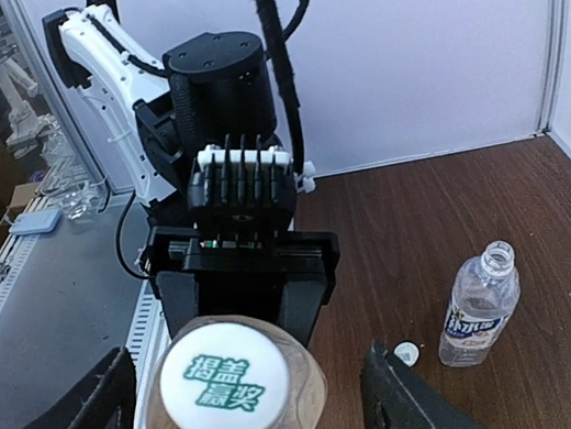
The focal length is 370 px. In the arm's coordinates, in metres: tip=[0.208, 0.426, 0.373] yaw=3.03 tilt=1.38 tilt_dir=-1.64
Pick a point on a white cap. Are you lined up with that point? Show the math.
White cap: pixel (223, 381)
Where the gripper would land, going straight down: (248, 368)
Offset right in the picture: about -0.001 m
Offset up in the picture: about -0.013 m
Picture right, in the arm's axes = (cos(yaw), sin(yaw)) = (cos(3.03), sin(3.03)) = (-0.994, 0.111)
Picture up, in the arm's axes = (-sin(yaw), cos(yaw)) = (-0.111, -0.994)
Move = offset right * picture right + offset up * picture up = -0.001 * (-0.994, 0.111) + (-0.013) * (-0.111, -0.994) = (0.002, 0.013) m
Goal = tip + move = (0.208, 0.426) + (0.002, 0.013) = (0.210, 0.439) m
Distance to move = sqrt(0.002^2 + 0.013^2) = 0.013 m
Lined up (within 0.02 m)? 0.013 < 0.02, so yes
